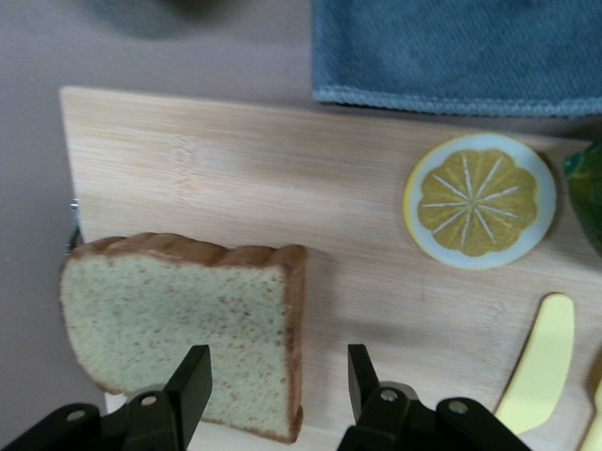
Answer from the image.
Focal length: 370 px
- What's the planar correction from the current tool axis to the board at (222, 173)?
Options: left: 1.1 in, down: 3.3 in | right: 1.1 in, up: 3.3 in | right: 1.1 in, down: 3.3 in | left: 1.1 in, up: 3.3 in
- left: 1.1 in, up: 3.3 in
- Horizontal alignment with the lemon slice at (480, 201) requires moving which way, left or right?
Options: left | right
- right
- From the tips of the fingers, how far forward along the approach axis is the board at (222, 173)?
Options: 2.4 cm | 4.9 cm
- 2.4 cm
